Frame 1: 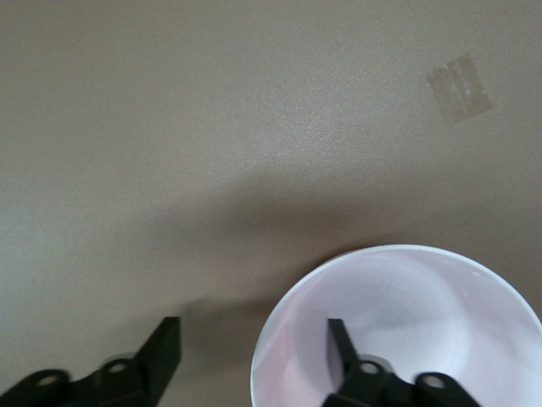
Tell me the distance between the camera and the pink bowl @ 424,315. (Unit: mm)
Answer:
165 mm
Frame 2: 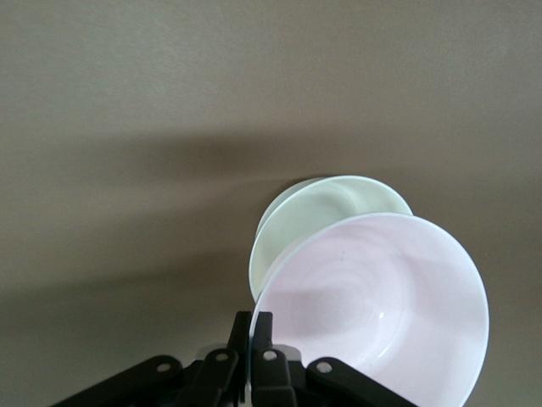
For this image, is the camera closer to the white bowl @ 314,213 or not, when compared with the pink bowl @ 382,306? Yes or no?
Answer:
no
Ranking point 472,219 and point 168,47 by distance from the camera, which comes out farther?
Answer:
point 472,219
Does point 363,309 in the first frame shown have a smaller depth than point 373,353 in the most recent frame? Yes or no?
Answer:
yes
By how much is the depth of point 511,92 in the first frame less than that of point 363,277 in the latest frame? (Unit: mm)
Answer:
44 mm
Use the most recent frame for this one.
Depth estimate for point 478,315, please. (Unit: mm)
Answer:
163 mm
